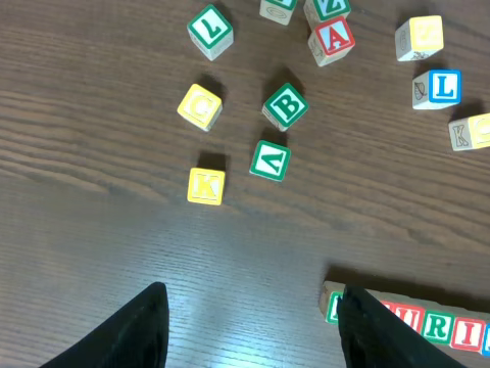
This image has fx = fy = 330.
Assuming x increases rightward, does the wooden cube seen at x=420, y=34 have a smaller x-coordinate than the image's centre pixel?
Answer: no
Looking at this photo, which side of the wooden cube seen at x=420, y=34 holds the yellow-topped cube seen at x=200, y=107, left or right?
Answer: left
